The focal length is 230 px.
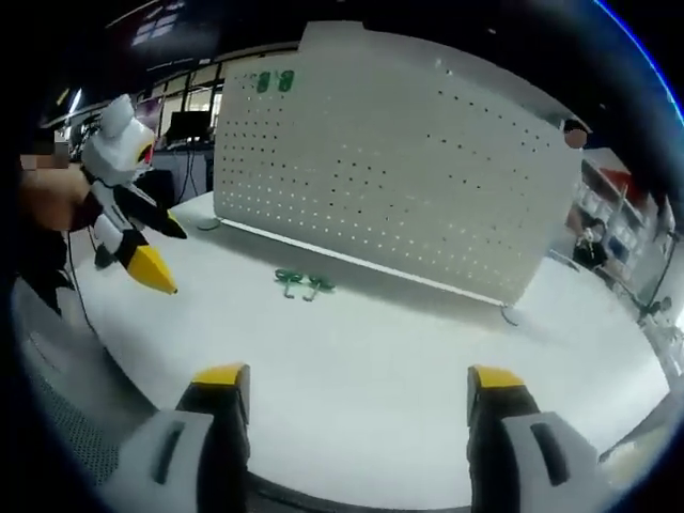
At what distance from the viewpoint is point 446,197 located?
333 millimetres

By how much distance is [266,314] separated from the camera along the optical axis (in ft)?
0.917

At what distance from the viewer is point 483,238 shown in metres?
0.350

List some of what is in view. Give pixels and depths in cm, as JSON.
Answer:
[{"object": "plate", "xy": [395, 160], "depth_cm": 32.5}]

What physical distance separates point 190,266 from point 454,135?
19.00 inches

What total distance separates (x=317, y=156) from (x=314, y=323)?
0.875ft

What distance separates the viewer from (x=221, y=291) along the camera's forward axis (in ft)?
0.959

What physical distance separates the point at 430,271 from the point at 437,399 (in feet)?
0.792

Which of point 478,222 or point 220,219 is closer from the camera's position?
point 478,222

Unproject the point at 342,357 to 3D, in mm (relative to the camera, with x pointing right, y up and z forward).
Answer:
(-15, -112, 250)

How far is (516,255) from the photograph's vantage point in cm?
34.6

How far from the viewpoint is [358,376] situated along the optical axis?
0.231 m

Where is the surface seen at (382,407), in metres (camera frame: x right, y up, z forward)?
(0.028, -0.152, 0.201)

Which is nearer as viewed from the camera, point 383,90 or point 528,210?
point 383,90

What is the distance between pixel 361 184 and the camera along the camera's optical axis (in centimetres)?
35.7

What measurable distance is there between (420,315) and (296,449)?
261 mm

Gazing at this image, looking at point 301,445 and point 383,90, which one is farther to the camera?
point 383,90

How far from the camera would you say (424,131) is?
29.1 centimetres
